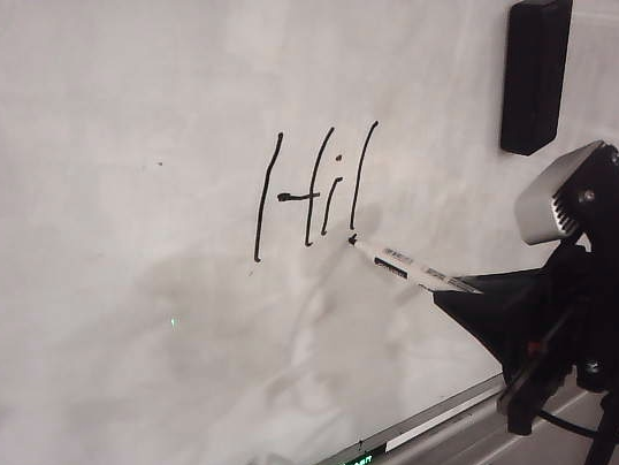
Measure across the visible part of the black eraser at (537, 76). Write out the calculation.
Real size ≈ 4.8 cm
Endpoints: (504, 73), (562, 79)
Size in the image = √((562 − 504)² + (79 − 73)²) = 58 px
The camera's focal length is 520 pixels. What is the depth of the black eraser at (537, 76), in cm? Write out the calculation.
Depth = focal length × real size ÷ size in the image = 520 × 4.8 ÷ 58 = 43.0 cm
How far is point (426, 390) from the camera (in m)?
0.58
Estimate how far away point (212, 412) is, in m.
0.38
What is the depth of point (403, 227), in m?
0.43
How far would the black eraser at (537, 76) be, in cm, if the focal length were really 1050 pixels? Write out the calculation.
Depth = focal length × real size ÷ size in the image = 1050 × 4.8 ÷ 58 = 86.9 cm
